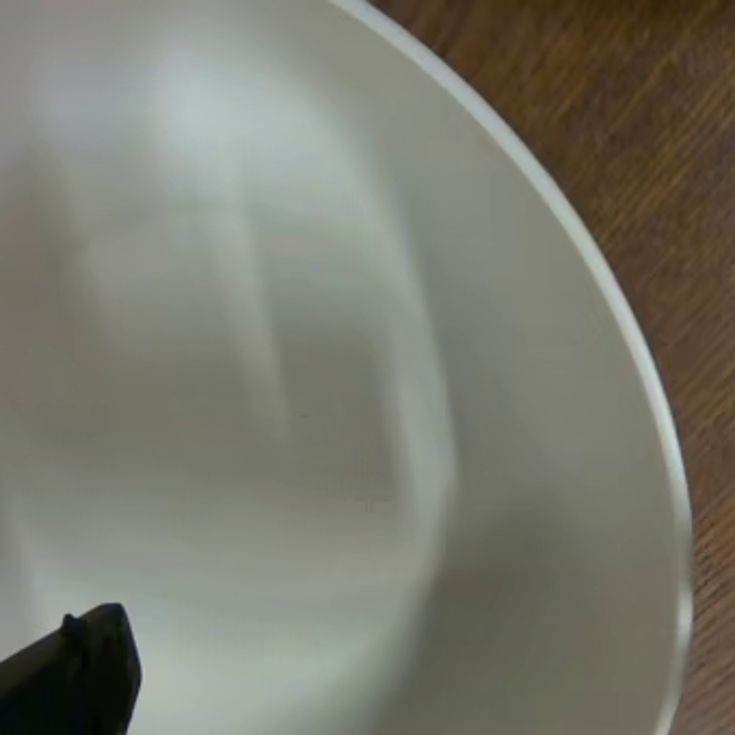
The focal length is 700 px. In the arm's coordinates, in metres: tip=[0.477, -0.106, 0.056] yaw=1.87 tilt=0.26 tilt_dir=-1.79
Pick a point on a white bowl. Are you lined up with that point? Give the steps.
White bowl: at (202, 359)
Spot straight below the gripper: (503, 467)
Gap right in the image ≈ -0.071 m
Gap up in the image ≈ 0.019 m
Image right, in the arm's axes = (cos(yaw), sin(yaw)) = (cos(1.87), sin(1.87)) = (-0.295, 0.956)
Image up, in the arm's axes = (-sin(yaw), cos(yaw)) = (-0.956, -0.295)
Move = gap right × image right + gap up × image up = -0.071 × (-0.295, 0.956) + 0.019 × (-0.956, -0.295) = (0.003, -0.073) m
Goal = tip + move = (0.477, -0.106) + (0.003, -0.073) = (0.480, -0.179) m
Distance to move = √(0.003² + (-0.073)²) = 0.073 m
Lined up (within 0.02 m)? 0.073 ≥ 0.02, so no
